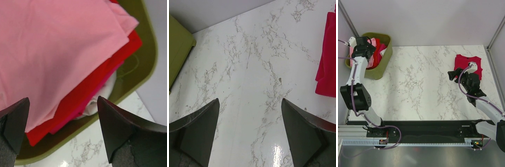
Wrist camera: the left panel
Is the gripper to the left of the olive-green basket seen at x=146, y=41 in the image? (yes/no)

yes

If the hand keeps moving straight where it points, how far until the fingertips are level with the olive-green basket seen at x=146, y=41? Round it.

18 centimeters

